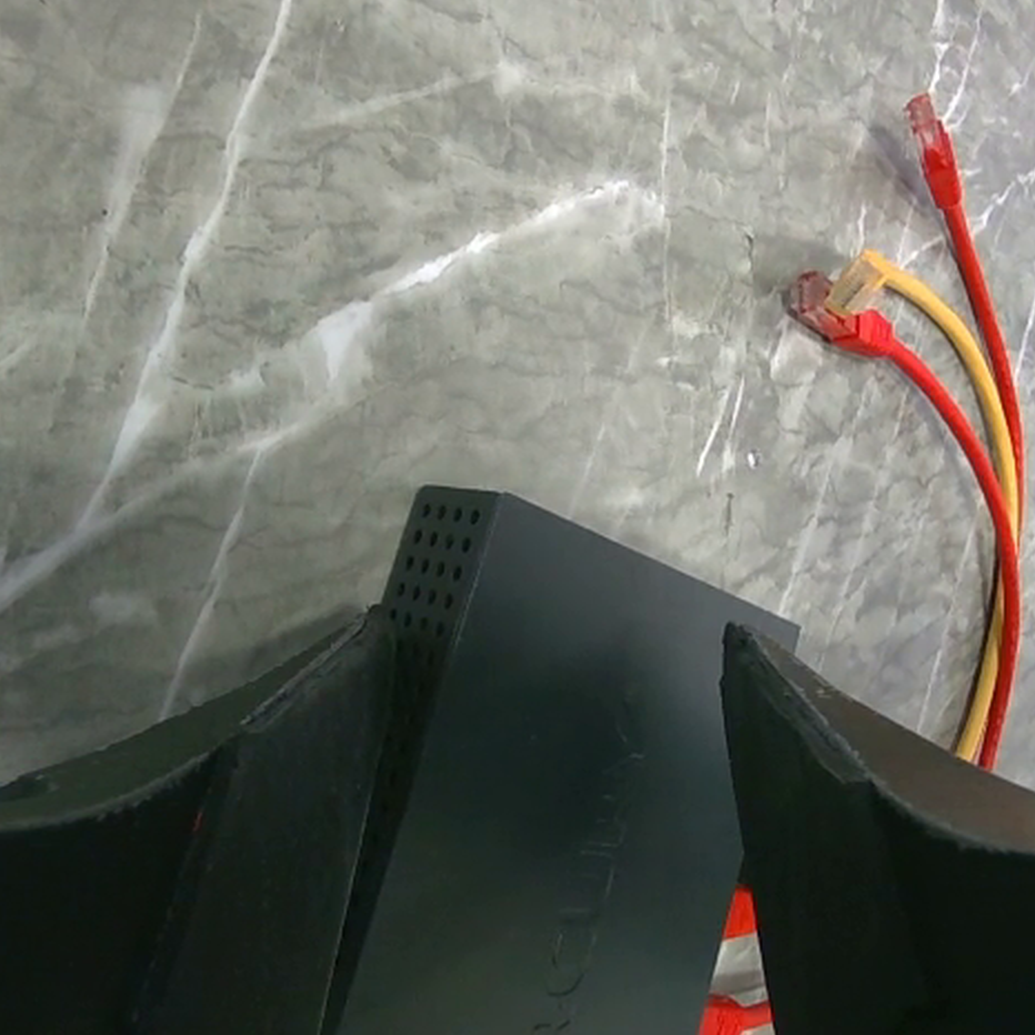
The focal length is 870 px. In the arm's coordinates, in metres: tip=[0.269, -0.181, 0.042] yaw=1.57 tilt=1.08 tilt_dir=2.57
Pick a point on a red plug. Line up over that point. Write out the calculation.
Red plug: at (936, 149)
Going straight down, the gripper lands at: (538, 634)
Offset right in the image ≈ 0.180 m
Offset up in the image ≈ 0.136 m
Image right, in the arm's axes = (cos(yaw), sin(yaw)) = (cos(1.57), sin(1.57)) = (0.001, 1.000)
Image up, in the arm's axes = (-sin(yaw), cos(yaw)) = (-1.000, 0.001)
Move = offset right × image right + offset up × image up = 0.180 × (0.001, 1.000) + 0.136 × (-1.000, 0.001) = (-0.136, 0.180) m
Goal = tip + move = (0.269, -0.181) + (-0.136, 0.180) = (0.133, -0.001) m
Distance to move = √((-0.136)² + 0.180²) = 0.226 m
Lined up before the move (within 0.02 m)? 0.226 ≥ 0.02, so no
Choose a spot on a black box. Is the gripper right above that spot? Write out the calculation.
Black box: at (565, 856)
Going straight down, the gripper lands at: (538, 634)
Offset right in the image ≈ 0.009 m
Offset up in the image ≈ -0.043 m
Image right, in the arm's axes = (cos(yaw), sin(yaw)) = (cos(1.57), sin(1.57)) = (0.001, 1.000)
Image up, in the arm's axes = (-sin(yaw), cos(yaw)) = (-1.000, 0.001)
Move = offset right × image right + offset up × image up = 0.009 × (0.001, 1.000) + (-0.043) × (-1.000, 0.001) = (0.043, 0.009) m
Goal = tip + move = (0.269, -0.181) + (0.043, 0.009) = (0.312, -0.172) m
Distance to move = √(0.043² + 0.009²) = 0.044 m
Lined up (within 0.02 m)? 0.044 ≥ 0.02, so no
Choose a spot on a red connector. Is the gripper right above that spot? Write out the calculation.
Red connector: at (729, 1018)
Going straight down, the gripper lands at: (538, 634)
Offset right in the image ≈ 0.097 m
Offset up in the image ≈ -0.124 m
Image right, in the arm's axes = (cos(yaw), sin(yaw)) = (cos(1.57), sin(1.57)) = (0.001, 1.000)
Image up, in the arm's axes = (-sin(yaw), cos(yaw)) = (-1.000, 0.001)
Move = offset right × image right + offset up × image up = 0.097 × (0.001, 1.000) + (-0.124) × (-1.000, 0.001) = (0.124, 0.097) m
Goal = tip + move = (0.269, -0.181) + (0.124, 0.097) = (0.393, -0.084) m
Distance to move = √(0.124² + 0.097²) = 0.157 m
Lined up (within 0.02 m)? 0.157 ≥ 0.02, so no
